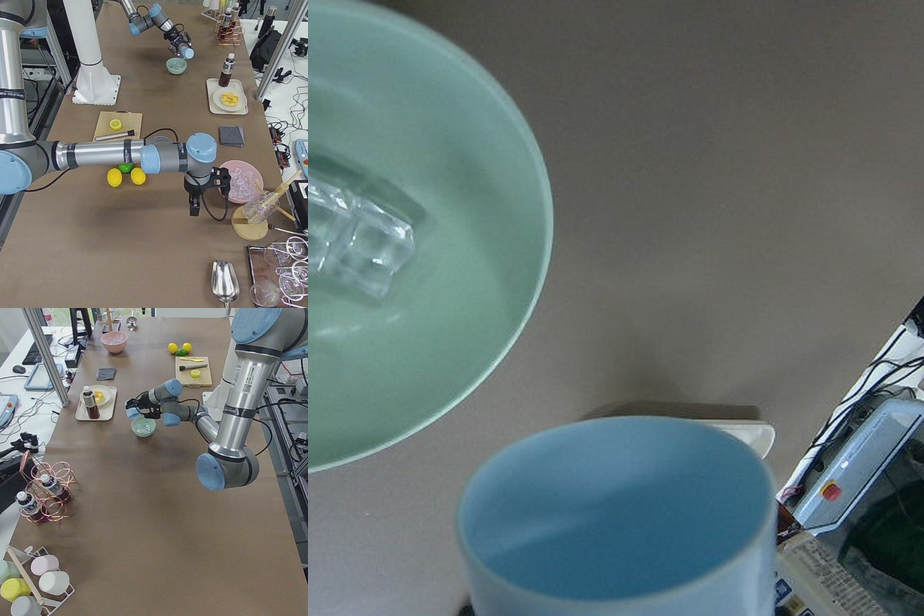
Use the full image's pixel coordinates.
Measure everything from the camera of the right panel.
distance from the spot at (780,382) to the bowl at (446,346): 326 millimetres.
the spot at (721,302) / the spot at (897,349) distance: 377 millimetres.
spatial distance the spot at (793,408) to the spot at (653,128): 344 millimetres.
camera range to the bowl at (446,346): 225 millimetres.
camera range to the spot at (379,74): 169 millimetres.
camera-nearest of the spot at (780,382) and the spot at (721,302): The spot at (721,302).
